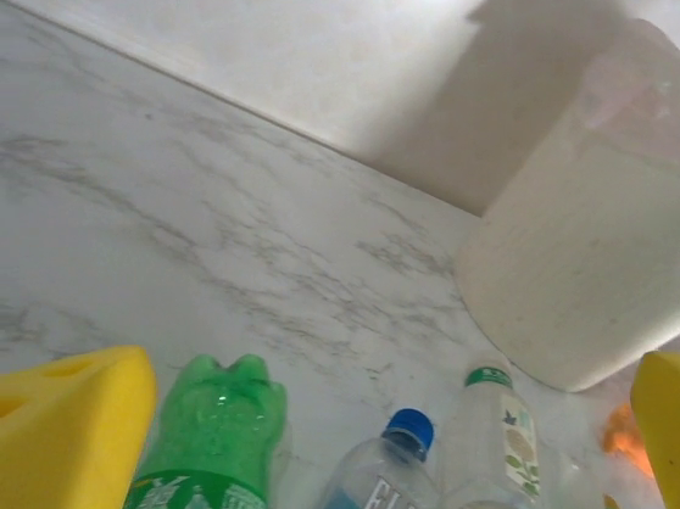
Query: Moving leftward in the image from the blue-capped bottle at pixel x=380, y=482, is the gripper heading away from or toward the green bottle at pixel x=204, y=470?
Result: toward
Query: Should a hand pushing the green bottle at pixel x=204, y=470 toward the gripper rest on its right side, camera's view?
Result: no
